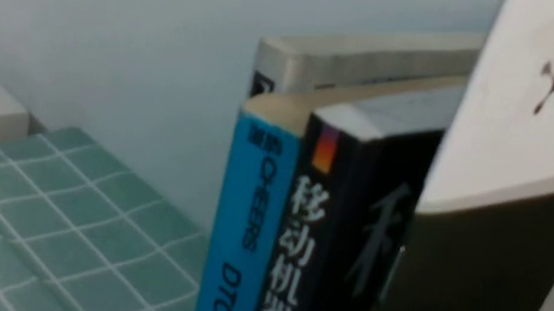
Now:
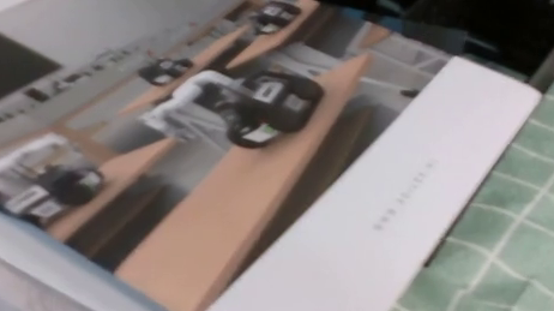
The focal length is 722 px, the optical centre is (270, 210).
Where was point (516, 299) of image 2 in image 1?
out of view
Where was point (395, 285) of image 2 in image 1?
out of view
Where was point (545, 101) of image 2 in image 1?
out of view
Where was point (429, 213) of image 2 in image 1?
out of view
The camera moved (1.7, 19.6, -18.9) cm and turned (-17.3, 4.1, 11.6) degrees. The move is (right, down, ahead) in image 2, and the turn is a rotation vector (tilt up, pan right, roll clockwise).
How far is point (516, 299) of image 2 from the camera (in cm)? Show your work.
Same point in image 1: out of view, so can't triangulate
Depth ≈ 37.9 cm
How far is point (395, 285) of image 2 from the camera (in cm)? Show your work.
Same point in image 1: out of view, so can't triangulate
Depth ≈ 26.4 cm
